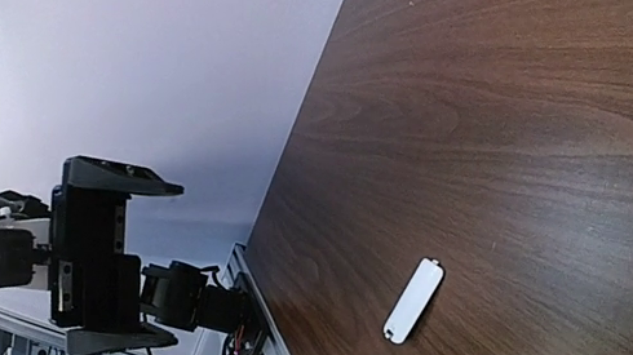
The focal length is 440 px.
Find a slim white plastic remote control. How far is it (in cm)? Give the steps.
Location: (424, 284)
Edge pixels: (390, 341), (437, 260)
Size in pixels = √((437 - 390)² + (341 - 260)²) = 94 px
Real size ≈ 6.5 cm
Depth = focal length · real size / size in pixels = 440 · 6.5 / 94 = 30.4 cm
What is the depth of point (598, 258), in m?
0.167
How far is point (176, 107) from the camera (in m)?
0.731
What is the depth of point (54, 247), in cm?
27.4
